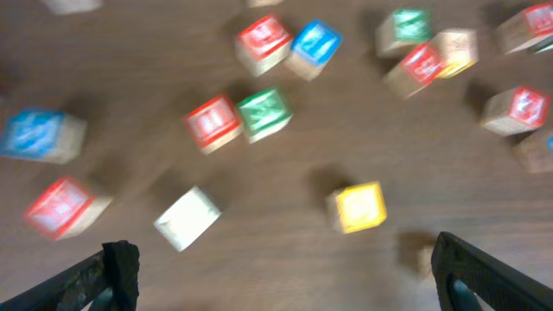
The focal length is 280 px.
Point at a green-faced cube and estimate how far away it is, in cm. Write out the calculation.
Pixel: (265, 113)
Edges: (244, 123), (284, 104)
Size in the image = √((284 - 244)² + (123 - 104)²) = 44 px
True size ≈ 3.7 cm
Distance = focal length × true size / size in the image = 280 × 3.7 / 44 = 23.5 cm
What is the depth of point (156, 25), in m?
0.26
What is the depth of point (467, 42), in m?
0.26
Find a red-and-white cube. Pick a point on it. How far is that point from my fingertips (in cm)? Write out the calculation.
Where the fingertips would meet: pixel (274, 255), depth ≈ 9.5 cm
Red-and-white cube: pixel (213, 123), depth ≈ 22.5 cm
Ahead = object depth - fingertip depth = 22.5 - 9.5 = 13.0 cm
Right of the fingertips ≈ -4.9 cm
Down from the fingertips ≈ -5.9 cm
Total distance = √(ahead² + right² + down²) = √(13.0² + (-4.9)² + (-5.9)²) = 15.1 cm
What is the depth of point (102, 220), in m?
0.23
